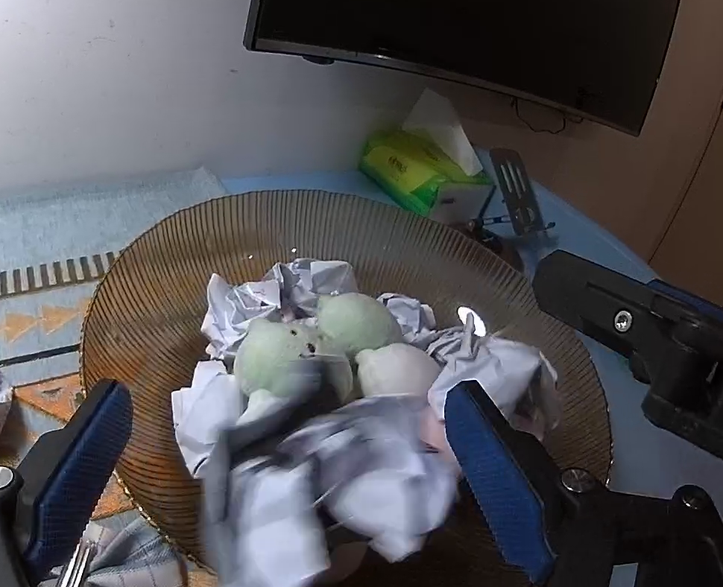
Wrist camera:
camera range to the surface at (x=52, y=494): 6cm
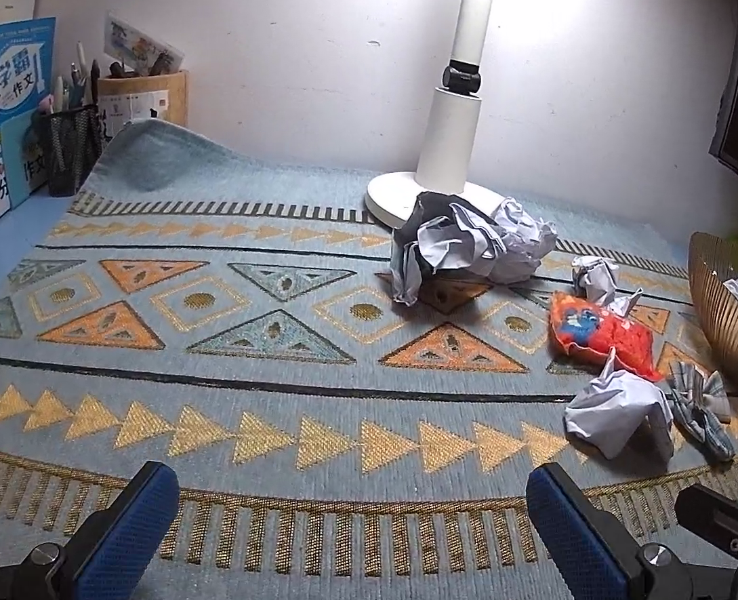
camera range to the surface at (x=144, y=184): 35cm
